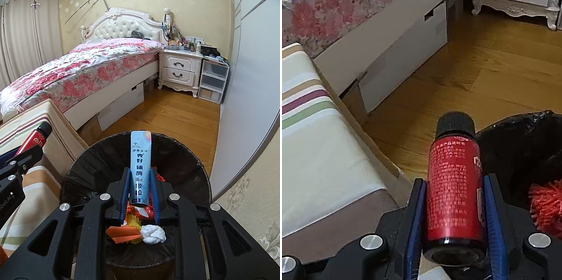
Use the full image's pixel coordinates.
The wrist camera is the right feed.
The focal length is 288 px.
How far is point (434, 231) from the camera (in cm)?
9.7
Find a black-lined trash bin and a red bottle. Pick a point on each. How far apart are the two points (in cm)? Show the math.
Black-lined trash bin: pixel (544, 121), depth ~ 31.7 cm
Red bottle: pixel (454, 190), depth ~ 10.6 cm
Offset across the image ~ 10.5 cm
Depth offset = 31.7 - 10.6 = 21.1 cm
Total distance = sqrt(offset across the image**2 + depth offset**2) = sqrt(10.5**2 + 21.1**2) = 23.6 cm
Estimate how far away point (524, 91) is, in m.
1.233
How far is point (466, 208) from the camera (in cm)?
10.1
